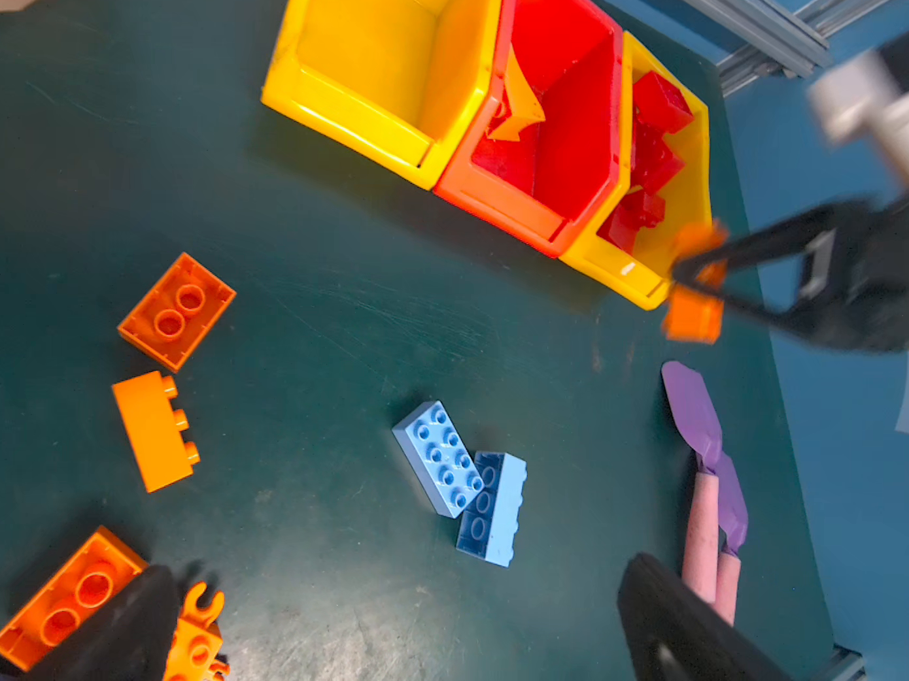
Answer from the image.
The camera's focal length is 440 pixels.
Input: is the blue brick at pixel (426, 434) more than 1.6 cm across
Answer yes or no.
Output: yes
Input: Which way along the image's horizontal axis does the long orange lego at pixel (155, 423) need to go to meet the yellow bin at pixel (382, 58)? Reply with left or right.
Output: right
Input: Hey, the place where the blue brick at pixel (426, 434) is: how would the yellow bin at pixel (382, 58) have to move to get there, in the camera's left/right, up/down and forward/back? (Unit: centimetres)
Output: right: 2.8, then down: 25.2, then back: 5.3
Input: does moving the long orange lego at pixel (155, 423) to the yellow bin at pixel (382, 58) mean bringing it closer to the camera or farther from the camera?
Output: farther
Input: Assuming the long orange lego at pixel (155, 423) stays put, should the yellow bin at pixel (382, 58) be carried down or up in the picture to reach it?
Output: down
